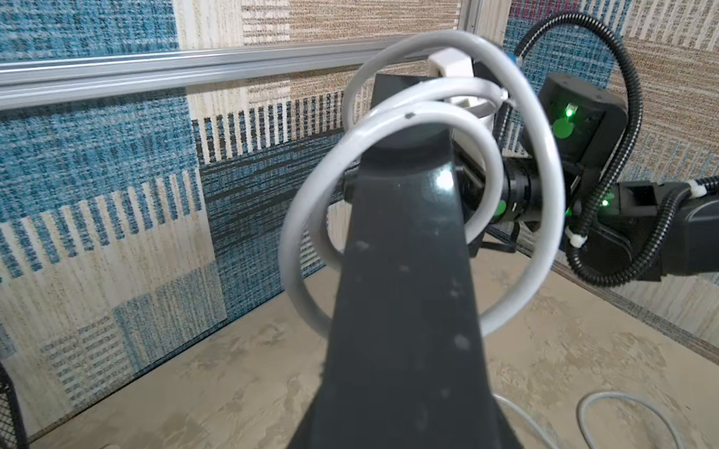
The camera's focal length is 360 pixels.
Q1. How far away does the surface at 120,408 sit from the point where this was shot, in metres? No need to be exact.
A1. 0.51 metres

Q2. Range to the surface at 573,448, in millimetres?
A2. 460 millimetres

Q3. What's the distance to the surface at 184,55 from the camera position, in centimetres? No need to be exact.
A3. 39 centimetres

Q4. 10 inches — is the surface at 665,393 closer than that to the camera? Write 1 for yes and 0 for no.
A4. 0

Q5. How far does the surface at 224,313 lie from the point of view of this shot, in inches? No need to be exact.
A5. 24 inches

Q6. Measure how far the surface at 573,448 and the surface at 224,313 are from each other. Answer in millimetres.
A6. 523 millimetres

